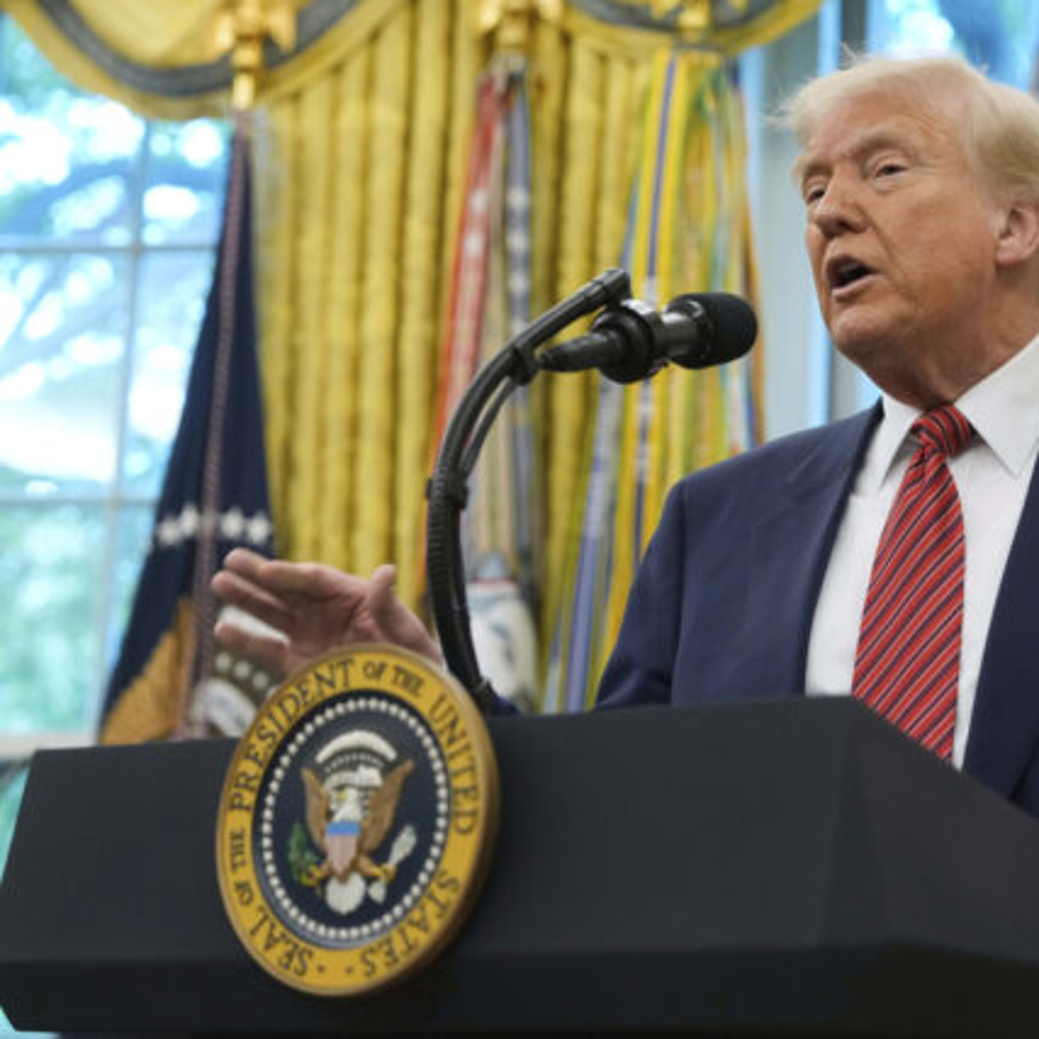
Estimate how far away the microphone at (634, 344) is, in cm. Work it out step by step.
Edges: (537, 361), (756, 317)
Physical span parallel to the image plane: about 13.9 cm
Span in the image = sqrt((756 - 537)^2 + (361 - 317)^2) = 223 px
Focal length: about 3030 px
Depth = focal length * physical span / span in the image = 3030 * 13.9 / 223 = 188.9 cm
